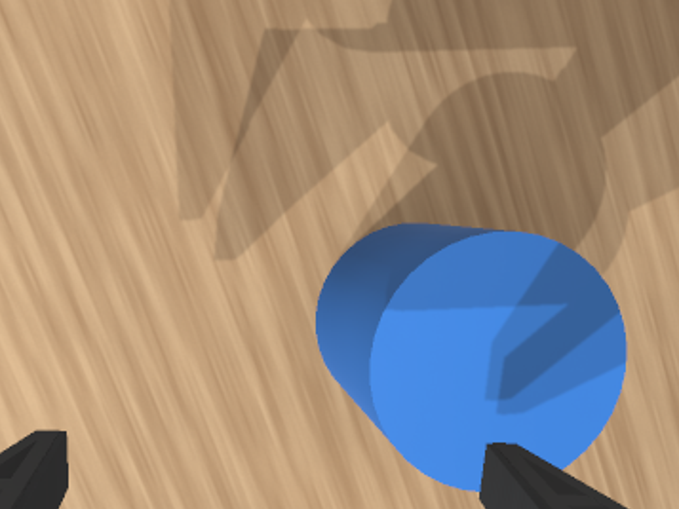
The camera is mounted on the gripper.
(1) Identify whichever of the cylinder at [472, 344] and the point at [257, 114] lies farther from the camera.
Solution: the point at [257, 114]
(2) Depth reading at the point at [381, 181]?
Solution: 7.7 in
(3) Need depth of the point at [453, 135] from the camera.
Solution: 7.8 in
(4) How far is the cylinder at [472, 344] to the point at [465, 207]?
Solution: 2.6 in
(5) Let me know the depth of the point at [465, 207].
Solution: 8.0 in
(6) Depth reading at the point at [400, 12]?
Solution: 7.5 in
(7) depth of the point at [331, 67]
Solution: 7.4 in
